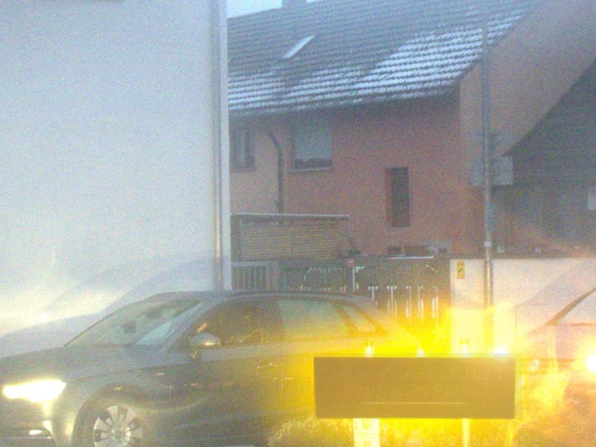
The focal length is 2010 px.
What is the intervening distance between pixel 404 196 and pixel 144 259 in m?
25.8

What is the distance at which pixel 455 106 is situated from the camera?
4832 centimetres

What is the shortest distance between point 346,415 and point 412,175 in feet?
122

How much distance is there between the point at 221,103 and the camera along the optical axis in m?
25.8

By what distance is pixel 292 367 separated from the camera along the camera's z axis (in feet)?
43.0

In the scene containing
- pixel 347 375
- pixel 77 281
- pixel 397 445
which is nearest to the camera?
pixel 347 375

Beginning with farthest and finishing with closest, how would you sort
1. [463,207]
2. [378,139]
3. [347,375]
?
[378,139] > [463,207] > [347,375]

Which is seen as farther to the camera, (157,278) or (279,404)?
(157,278)

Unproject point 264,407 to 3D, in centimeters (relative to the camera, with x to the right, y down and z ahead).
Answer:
(-22, 119, 1309)

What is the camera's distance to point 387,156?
166 ft

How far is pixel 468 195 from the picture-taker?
48.1m

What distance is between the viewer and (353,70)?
53.6 metres

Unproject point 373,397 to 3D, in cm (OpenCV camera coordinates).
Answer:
(49, 112, 1302)

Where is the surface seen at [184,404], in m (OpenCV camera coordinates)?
(-0.74, 1.16, 13.02)

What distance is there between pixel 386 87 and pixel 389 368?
37959 mm

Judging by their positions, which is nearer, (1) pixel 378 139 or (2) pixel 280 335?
(2) pixel 280 335

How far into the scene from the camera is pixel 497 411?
43.3 ft

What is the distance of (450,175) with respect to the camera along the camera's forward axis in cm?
4859

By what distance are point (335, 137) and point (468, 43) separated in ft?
15.7

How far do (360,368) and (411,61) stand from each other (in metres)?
38.4

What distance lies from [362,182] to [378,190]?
600 mm

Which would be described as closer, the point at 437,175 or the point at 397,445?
the point at 397,445

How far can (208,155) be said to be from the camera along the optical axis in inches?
1010
